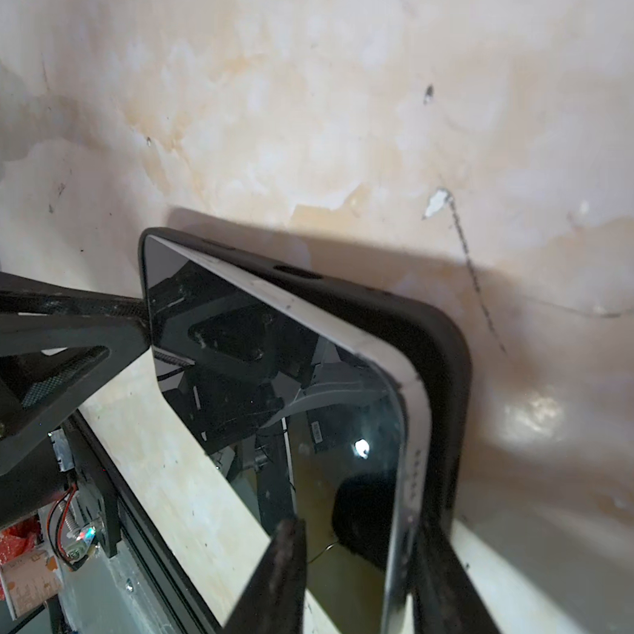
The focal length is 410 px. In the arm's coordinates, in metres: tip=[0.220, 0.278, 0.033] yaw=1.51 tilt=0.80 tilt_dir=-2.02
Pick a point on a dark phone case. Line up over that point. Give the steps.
Dark phone case: pixel (406, 323)
Going straight down, the gripper lands at: (350, 533)
Error right in the image ≈ 0.004 m
Error up in the image ≈ 0.045 m
Image right, in the arm's axes = (cos(yaw), sin(yaw)) = (cos(1.51), sin(1.51)) = (0.061, 0.998)
Image up, in the arm's axes = (-sin(yaw), cos(yaw)) = (-0.998, 0.061)
Move = error right × image right + error up × image up = 0.004 × (0.061, 0.998) + 0.045 × (-0.998, 0.061) = (-0.045, 0.007) m
Goal = tip + move = (0.220, 0.278) + (-0.045, 0.007) = (0.175, 0.285) m
Distance to move = √((-0.045)² + 0.007²) = 0.046 m
Lined up before the move (within 0.02 m)? 0.046 ≥ 0.02, so no
